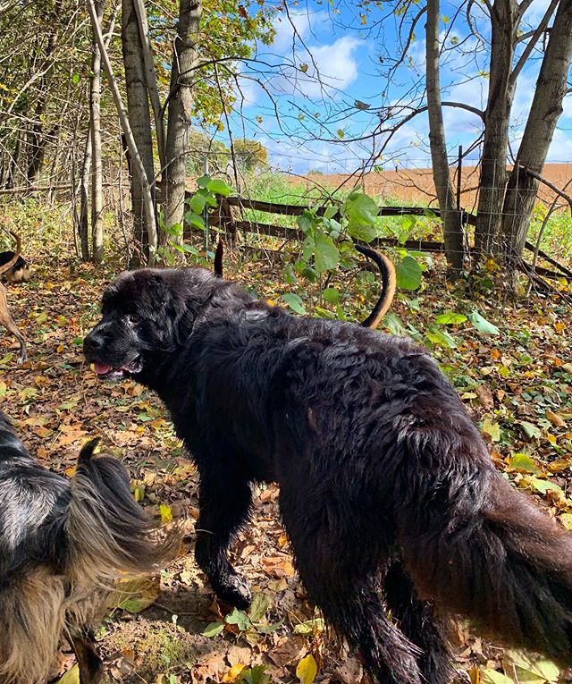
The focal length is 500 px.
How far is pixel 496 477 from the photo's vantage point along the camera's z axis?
1.36 m

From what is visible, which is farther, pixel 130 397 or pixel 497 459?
pixel 130 397

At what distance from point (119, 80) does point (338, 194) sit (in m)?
8.26

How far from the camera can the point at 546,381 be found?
4383 millimetres

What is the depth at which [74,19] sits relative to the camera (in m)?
9.30

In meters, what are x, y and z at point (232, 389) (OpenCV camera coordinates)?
(-0.21, 0.19, 2.00)

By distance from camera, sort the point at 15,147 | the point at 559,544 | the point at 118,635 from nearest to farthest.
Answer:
the point at 559,544 → the point at 118,635 → the point at 15,147

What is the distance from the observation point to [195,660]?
7.11 ft

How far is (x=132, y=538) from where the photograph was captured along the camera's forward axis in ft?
5.13

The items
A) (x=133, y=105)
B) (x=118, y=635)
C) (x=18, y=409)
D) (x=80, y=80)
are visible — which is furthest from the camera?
(x=80, y=80)

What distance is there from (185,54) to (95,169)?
10.5 ft

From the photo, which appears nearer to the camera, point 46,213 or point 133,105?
point 133,105

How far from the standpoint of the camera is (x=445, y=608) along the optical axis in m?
1.26

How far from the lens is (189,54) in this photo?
6227 millimetres

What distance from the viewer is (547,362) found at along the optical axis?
4.77m

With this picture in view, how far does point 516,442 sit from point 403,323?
4.30 ft

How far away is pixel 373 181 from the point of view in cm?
628

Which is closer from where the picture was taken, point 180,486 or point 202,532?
point 202,532

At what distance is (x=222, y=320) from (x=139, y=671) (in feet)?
5.11

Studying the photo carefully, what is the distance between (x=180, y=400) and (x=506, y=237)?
5.73 m

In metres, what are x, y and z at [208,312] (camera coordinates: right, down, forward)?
(-0.39, -0.15, 2.49)

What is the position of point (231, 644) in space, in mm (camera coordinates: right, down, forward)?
(-246, 1372, 2254)

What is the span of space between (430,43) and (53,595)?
7.44 meters
